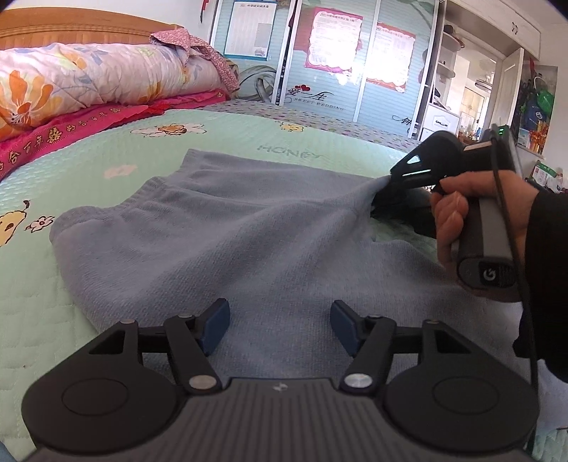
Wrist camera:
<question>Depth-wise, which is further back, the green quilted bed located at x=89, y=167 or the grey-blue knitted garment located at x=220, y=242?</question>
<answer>the green quilted bed</answer>
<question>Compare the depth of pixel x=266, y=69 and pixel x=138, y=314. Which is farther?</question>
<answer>pixel x=266, y=69</answer>
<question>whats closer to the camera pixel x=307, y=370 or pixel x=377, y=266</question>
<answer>pixel x=307, y=370</answer>
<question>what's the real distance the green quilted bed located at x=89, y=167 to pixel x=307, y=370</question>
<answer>around 15.2 inches</answer>
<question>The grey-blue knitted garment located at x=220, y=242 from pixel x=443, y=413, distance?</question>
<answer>around 5.9 inches</answer>
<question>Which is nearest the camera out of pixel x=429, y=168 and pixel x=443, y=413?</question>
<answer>pixel x=443, y=413</answer>
